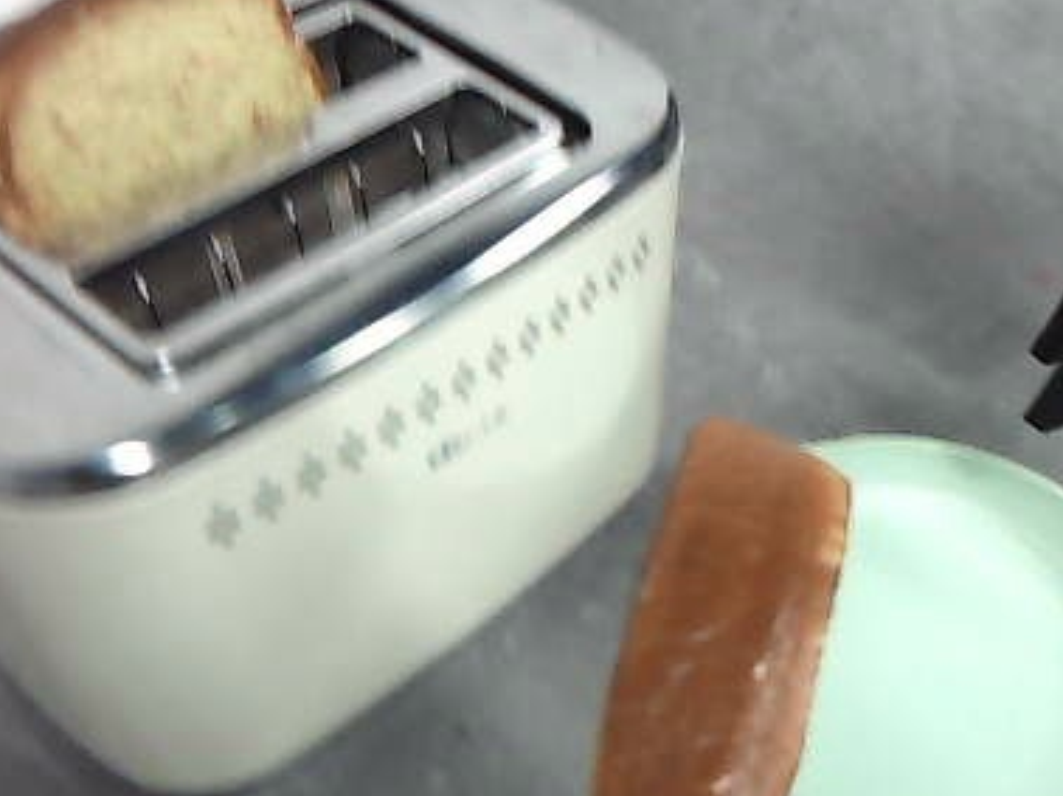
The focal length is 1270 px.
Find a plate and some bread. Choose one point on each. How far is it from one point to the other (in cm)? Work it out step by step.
Plate: pixel (1027, 721), depth: about 48.7 cm
Bread: pixel (724, 651), depth: about 10.1 cm
Difference across the image: about 13.9 cm
Depth difference = 48.7 - 10.1 = 38.6 cm
Total distance = sqrt(difference across the image^2 + depth difference^2) = sqrt(13.9^2 + 38.6^2) = 41.0 cm
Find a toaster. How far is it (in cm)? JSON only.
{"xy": [271, 496], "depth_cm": 33.7}
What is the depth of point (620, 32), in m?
0.77
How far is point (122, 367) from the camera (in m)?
0.32
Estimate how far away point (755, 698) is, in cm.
9.9
